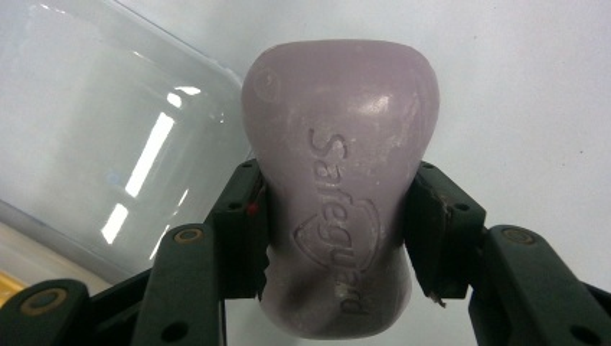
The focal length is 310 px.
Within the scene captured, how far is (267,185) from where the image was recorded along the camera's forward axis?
0.09 meters

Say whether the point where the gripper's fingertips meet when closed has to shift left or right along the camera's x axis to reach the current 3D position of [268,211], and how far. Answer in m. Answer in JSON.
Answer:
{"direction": "left", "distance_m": 0.020}

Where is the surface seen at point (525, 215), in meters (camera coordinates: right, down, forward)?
(0.092, 0.018, 0.129)

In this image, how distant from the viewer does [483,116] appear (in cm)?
12.4

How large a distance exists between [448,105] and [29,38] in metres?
0.17

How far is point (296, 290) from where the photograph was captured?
88mm

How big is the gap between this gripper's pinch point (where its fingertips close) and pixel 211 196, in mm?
51

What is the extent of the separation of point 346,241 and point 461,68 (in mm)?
87

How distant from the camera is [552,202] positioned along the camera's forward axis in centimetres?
12.8

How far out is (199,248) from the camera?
2.56 inches

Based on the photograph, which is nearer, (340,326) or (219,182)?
(340,326)

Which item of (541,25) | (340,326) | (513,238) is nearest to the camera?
(513,238)

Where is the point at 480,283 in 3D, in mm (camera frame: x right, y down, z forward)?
(39, 25, 70)

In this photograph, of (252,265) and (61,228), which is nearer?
(252,265)

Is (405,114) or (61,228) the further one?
(61,228)

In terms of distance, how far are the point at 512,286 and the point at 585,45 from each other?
0.382 feet

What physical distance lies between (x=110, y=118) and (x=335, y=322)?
0.375ft

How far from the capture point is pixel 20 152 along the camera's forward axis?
128 mm

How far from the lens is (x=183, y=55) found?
0.398 ft

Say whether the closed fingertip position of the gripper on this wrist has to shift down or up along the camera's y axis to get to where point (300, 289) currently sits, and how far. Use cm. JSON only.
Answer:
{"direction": "down", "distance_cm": 2.5}

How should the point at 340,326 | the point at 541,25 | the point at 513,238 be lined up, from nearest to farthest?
the point at 513,238, the point at 340,326, the point at 541,25

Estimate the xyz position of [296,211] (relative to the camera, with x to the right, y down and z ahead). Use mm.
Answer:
(-2, 10, 80)

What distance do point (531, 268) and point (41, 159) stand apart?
0.553ft

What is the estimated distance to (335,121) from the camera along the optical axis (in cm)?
7.1

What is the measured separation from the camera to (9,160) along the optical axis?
5.05 inches

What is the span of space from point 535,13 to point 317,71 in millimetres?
102

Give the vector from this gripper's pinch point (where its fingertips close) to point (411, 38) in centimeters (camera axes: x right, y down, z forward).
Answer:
(3.1, -5.9, 0.6)
